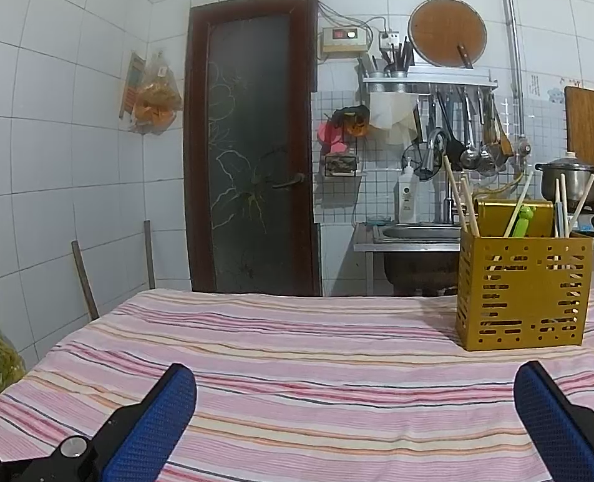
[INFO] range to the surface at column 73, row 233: 52.8 in
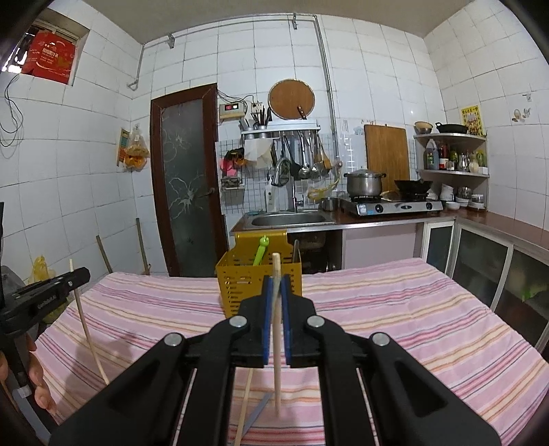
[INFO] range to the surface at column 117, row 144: 53.5 in
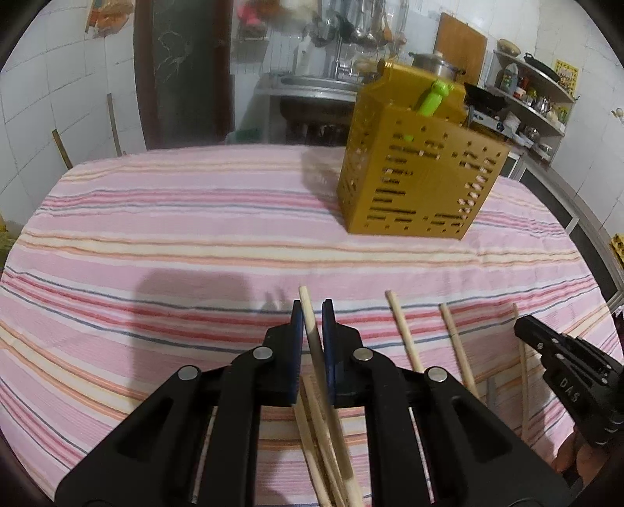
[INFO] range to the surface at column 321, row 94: 29.5 in
